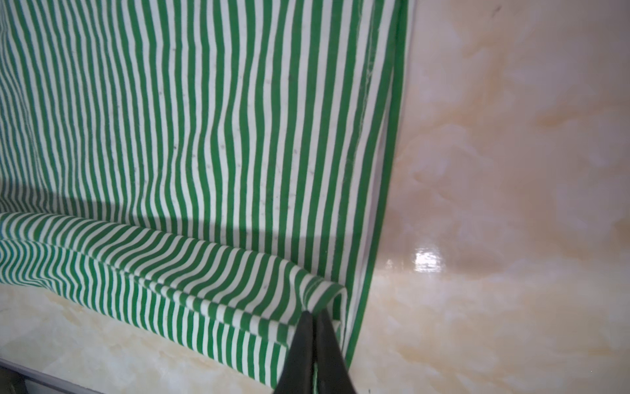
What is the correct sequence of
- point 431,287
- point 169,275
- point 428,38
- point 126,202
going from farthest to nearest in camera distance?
point 126,202, point 169,275, point 431,287, point 428,38

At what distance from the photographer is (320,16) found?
0.352ft

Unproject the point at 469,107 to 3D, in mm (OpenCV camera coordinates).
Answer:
(72, -38, 101)

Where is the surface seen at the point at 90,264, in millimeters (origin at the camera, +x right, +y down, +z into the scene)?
(-192, 54, 189)

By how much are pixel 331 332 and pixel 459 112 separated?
0.10m

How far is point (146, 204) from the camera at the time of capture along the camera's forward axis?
0.16 meters

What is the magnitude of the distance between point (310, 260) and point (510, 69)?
5.08 inches

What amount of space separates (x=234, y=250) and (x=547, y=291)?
171mm

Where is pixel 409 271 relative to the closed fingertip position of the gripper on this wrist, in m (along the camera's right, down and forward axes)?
(0.055, -0.011, 0.029)

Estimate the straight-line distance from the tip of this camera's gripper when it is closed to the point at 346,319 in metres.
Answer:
0.05

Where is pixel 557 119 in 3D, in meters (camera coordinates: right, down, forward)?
(0.104, -0.031, 0.093)

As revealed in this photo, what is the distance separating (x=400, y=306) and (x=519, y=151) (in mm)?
95

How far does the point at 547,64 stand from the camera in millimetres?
91

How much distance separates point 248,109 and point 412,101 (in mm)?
88

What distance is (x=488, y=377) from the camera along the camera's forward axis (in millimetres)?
124

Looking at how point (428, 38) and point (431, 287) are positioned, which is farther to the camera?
point (431, 287)

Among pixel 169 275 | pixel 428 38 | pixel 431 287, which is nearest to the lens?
pixel 428 38

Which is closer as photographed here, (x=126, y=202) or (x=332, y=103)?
(x=332, y=103)

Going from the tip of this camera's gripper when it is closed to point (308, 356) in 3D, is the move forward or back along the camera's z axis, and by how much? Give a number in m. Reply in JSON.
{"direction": "back", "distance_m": 0.026}

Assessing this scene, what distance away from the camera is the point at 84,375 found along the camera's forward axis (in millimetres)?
244

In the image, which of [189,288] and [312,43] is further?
[189,288]

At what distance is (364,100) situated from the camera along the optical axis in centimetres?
11.0

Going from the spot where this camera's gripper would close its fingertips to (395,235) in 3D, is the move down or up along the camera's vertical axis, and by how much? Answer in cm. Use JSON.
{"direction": "up", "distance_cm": 3.0}

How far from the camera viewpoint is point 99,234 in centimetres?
16.6

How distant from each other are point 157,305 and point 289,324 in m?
0.13

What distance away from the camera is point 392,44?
0.336 ft

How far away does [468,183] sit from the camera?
0.11 metres
